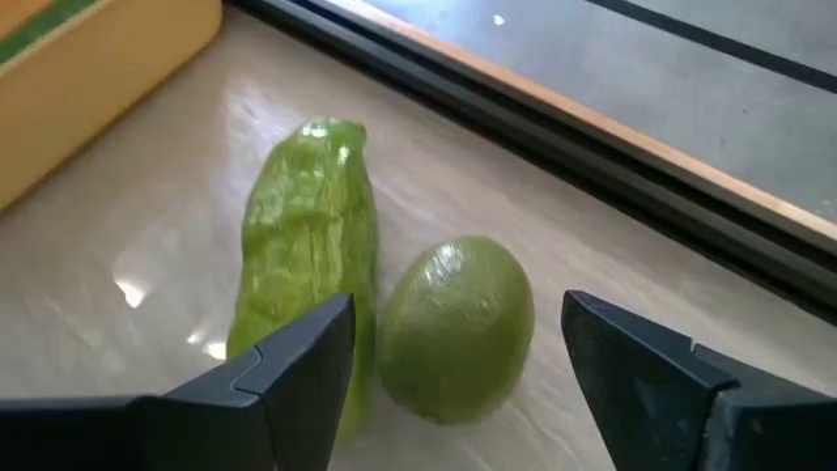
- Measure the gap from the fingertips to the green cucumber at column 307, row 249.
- roughly 2.2 in
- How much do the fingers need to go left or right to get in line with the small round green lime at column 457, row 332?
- 0.1 in left
